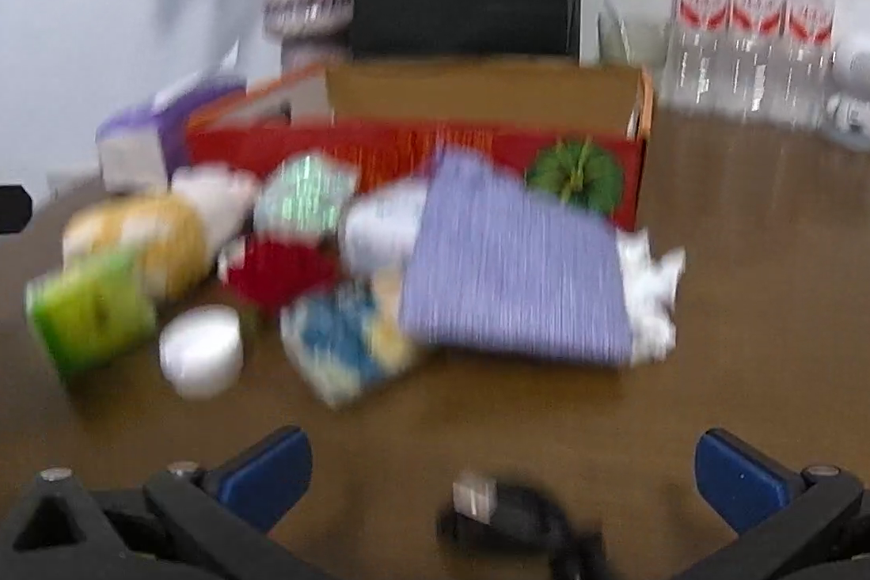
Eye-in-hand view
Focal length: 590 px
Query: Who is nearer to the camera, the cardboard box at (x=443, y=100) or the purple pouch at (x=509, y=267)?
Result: The purple pouch is closest.
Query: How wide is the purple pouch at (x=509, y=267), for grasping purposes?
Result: 9.4 centimetres
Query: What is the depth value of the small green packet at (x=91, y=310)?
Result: It's about 24.2 centimetres away.
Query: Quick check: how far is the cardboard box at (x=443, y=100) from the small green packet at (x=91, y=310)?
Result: Around 40.0 centimetres.
